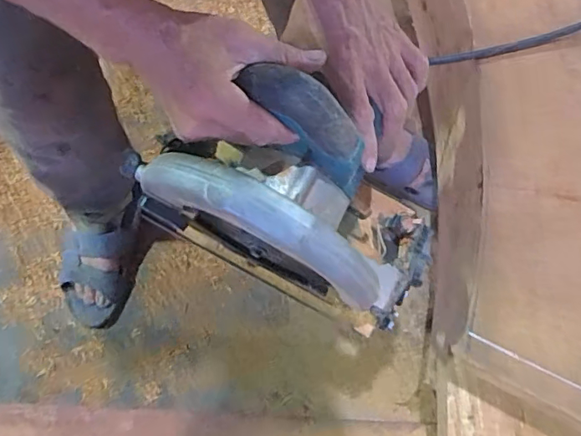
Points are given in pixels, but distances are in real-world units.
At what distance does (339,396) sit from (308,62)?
1.803 ft

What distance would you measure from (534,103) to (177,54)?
0.395 m

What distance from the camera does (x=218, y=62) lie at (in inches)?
13.32

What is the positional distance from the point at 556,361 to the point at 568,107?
26.5cm

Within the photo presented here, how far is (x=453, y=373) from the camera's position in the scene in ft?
1.779

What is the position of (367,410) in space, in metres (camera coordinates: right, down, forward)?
(0.110, 0.266, 0.755)

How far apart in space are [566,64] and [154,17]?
1.473 feet

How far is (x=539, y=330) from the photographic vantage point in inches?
17.94

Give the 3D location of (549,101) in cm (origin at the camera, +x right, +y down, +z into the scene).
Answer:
(28.2, -12.7, 53.6)

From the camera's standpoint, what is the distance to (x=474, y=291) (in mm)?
478

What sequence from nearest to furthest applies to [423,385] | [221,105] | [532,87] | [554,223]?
1. [221,105]
2. [554,223]
3. [532,87]
4. [423,385]

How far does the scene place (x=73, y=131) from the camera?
0.603 m

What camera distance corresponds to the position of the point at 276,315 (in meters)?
0.827

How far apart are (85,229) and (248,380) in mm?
348

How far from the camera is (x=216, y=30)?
0.340m

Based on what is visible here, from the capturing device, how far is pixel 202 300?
2.756 feet

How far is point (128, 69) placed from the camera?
0.998 metres

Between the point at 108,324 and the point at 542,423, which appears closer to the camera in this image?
the point at 542,423

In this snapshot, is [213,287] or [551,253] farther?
[213,287]

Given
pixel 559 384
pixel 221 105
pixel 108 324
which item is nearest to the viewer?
pixel 221 105

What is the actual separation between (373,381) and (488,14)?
1.719ft

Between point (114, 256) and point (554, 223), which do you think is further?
point (114, 256)

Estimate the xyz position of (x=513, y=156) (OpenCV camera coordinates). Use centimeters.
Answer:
(23.2, -6.5, 52.1)
